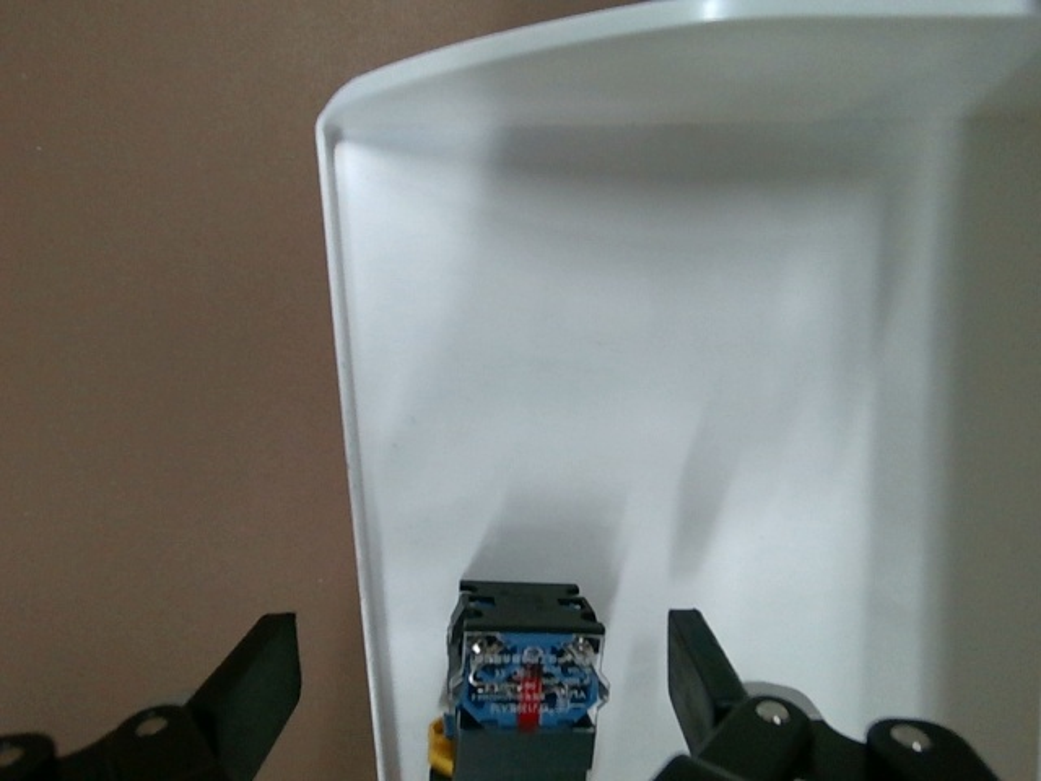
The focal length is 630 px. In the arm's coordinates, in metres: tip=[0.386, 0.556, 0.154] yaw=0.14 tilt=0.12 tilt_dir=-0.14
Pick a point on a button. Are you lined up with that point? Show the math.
Button: pixel (524, 685)
Where the gripper would land: (482, 622)
Offset right in the image ~ 0.008 m
Offset up in the image ~ -0.004 m
Image right, in the arm's axes = (cos(yaw), sin(yaw)) = (cos(0.14), sin(0.14)) = (0.990, 0.140)
Image up, in the arm's axes = (-sin(yaw), cos(yaw)) = (-0.140, 0.990)
Move = offset right * image right + offset up * image up = 0.008 * (0.990, 0.140) + (-0.004) * (-0.140, 0.990) = (0.008, -0.003) m
New position = tip + move = (0.386, 0.556) + (0.008, -0.003) = (0.394, 0.553) m
Distance to move = sqrt(0.008**2 + (-0.003)**2) = 0.009 m
Lined up (within 0.02 m)? 0.009 < 0.02, so yes
